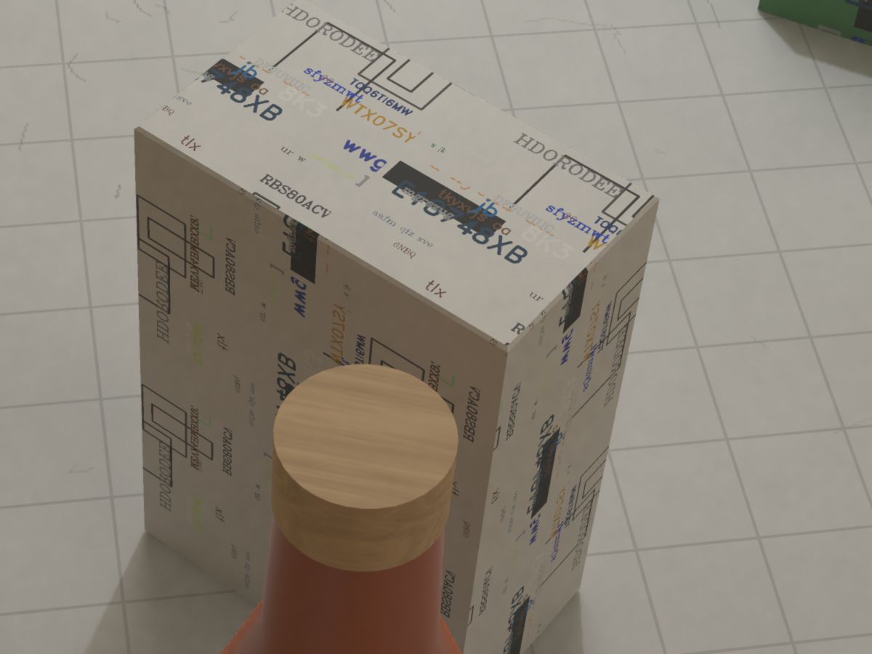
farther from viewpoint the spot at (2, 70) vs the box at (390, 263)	the spot at (2, 70)
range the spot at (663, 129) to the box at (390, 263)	27.4 centimetres
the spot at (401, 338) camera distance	53.2 centimetres
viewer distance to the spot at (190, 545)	65.0 centimetres
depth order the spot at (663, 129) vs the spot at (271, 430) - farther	the spot at (663, 129)
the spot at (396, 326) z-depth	53.1 centimetres
